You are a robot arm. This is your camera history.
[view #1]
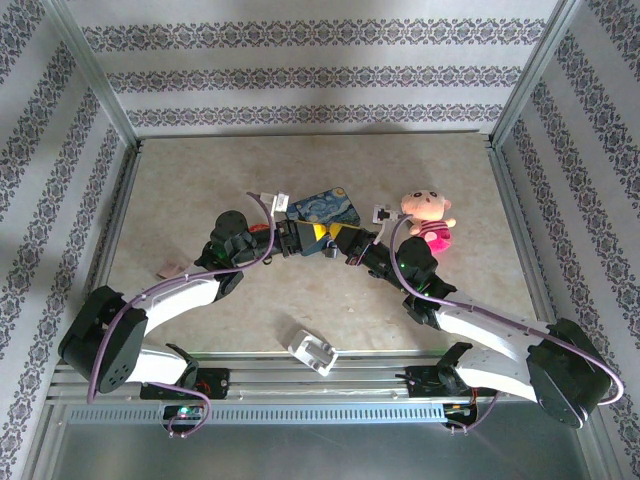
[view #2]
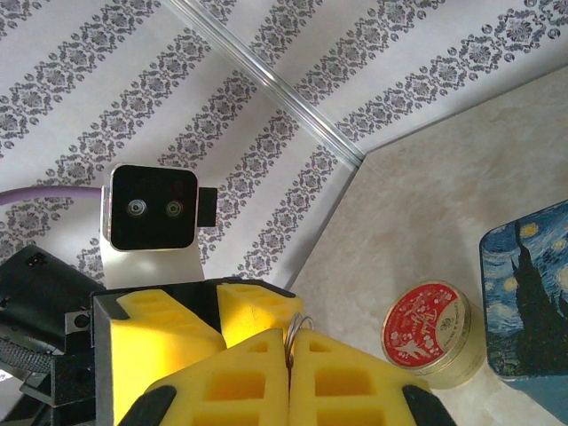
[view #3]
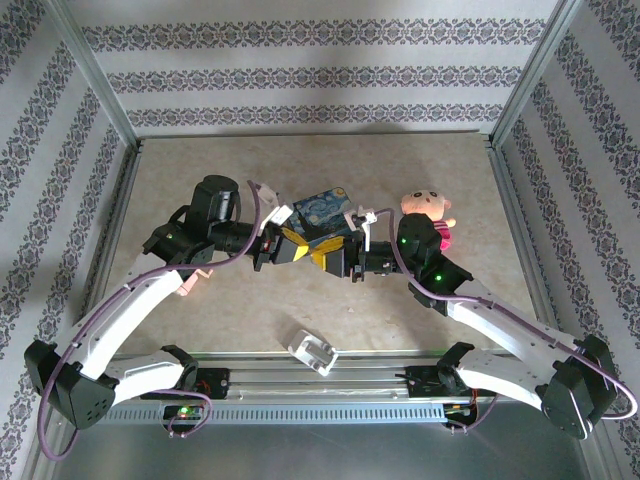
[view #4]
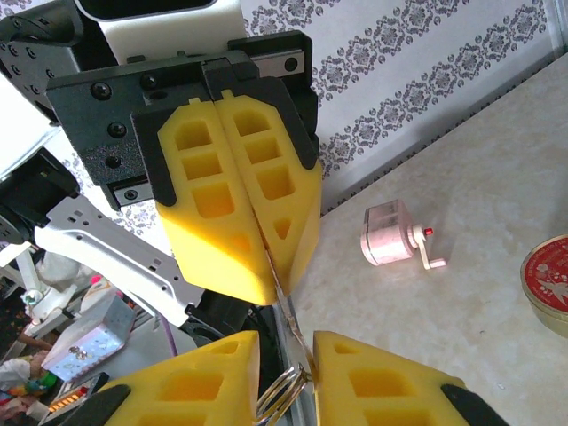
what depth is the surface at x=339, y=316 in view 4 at 0.484 m
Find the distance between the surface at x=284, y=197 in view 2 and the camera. 0.829 m
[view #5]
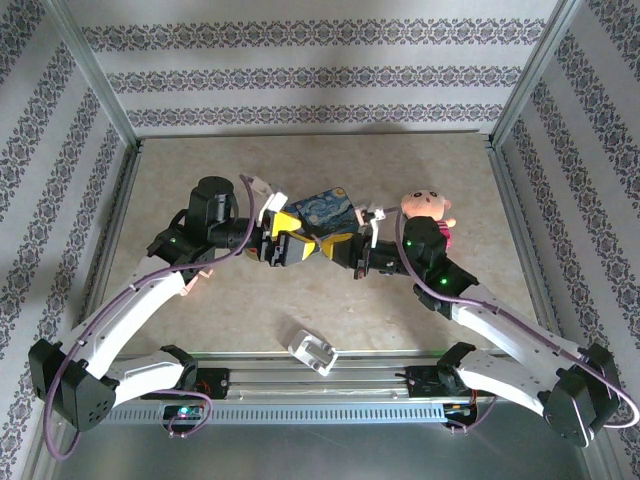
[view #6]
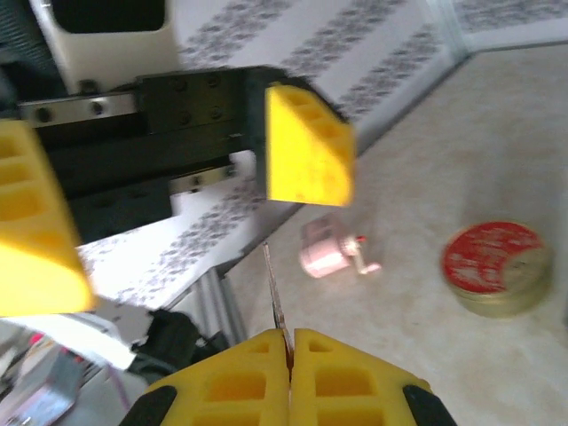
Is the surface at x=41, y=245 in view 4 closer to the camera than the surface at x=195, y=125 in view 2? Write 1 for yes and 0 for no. 1
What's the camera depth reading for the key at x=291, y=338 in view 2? 0.084 m
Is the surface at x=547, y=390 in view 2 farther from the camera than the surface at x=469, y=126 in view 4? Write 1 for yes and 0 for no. 0
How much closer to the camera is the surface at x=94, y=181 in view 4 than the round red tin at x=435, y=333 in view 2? 0.181 m
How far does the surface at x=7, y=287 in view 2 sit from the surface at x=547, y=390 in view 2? 0.321 m
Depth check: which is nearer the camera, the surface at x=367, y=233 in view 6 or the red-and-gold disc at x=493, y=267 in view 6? the red-and-gold disc at x=493, y=267 in view 6
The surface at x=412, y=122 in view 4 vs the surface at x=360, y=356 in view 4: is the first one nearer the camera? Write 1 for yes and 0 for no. 0
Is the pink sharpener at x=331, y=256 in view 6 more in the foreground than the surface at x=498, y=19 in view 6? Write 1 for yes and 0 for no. 1
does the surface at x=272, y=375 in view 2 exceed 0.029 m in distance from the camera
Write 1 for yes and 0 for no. 1
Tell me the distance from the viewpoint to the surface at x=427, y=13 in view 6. 0.736 m
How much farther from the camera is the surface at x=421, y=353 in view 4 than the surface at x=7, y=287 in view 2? 0.183 m
